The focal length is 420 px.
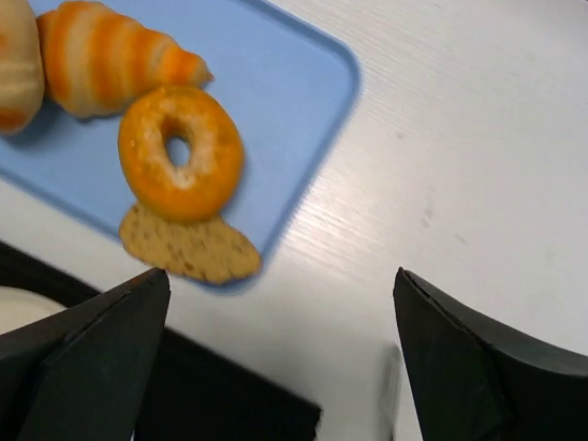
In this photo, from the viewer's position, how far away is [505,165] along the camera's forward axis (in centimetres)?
34.2

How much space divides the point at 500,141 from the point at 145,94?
0.279 meters

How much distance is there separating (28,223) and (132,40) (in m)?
0.161

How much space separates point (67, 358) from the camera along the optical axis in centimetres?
8.4

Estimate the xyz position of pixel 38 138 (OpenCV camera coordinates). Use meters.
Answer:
(-0.200, -0.064, 0.329)

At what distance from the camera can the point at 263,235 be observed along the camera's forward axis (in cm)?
32.6

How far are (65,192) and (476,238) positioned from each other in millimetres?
327

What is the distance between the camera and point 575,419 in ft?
0.174

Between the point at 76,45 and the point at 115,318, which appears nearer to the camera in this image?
the point at 115,318

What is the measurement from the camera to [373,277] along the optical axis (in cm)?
33.1

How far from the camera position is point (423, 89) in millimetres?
344

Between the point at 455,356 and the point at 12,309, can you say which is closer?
the point at 455,356

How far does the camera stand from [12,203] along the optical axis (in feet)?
1.070

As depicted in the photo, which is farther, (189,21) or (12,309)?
(189,21)

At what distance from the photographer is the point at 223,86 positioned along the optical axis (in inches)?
13.26

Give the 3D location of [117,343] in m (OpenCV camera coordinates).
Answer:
(-0.046, 0.032, 0.108)

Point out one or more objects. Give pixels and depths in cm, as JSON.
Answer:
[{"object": "blue tray", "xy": [278, 88], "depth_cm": 33.8}, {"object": "striped pastry", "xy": [105, 59], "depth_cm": 29.2}]

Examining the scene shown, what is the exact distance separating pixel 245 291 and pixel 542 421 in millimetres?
277
